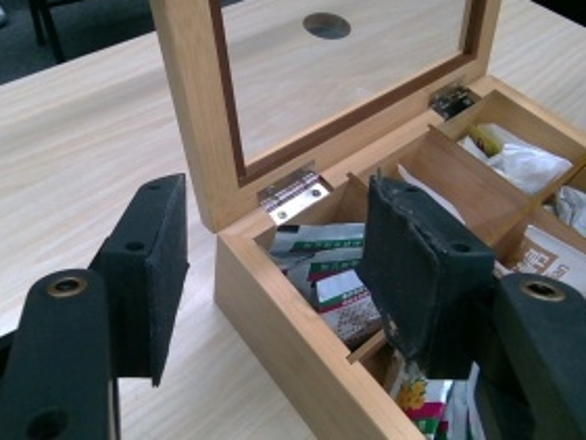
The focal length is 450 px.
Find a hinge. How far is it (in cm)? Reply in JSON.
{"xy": [297, 192], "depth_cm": 23.3}
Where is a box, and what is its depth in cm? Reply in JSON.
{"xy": [274, 174], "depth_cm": 22.4}
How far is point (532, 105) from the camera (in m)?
0.289
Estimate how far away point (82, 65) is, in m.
0.404
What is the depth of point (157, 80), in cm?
39.8
